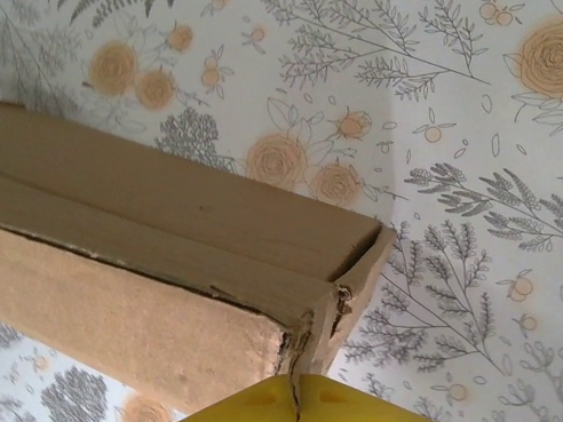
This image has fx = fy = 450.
Which has more distance from the camera: point x=518, y=9 or point x=18, y=88? Answer in a sentence. -> Point x=18, y=88 lies farther out.
Next, the distance between point x=18, y=88 and point x=312, y=39. Use cm. Answer in a sentence. -> They're about 23.7 cm apart.
Could you estimate how far point x=312, y=39 is from the camera? Use cm. Answer in a sentence. -> It's 28.8 cm away.
Tell me the distance between the camera and point x=246, y=143. Use cm. Answer in a sentence. -> I'd say 29.6 cm.
what is distance of point x=349, y=349 to the camera
Use cm. Tell me briefly. -> Looks like 26.4 cm.
Would point x=374, y=176 be more than 10 cm from the camera in this shot? (Y/N) -> Y
What's the 3D distance point x=518, y=9 to point x=498, y=387? Use cm. Answer in a sentence. -> That's roughly 21.3 cm.
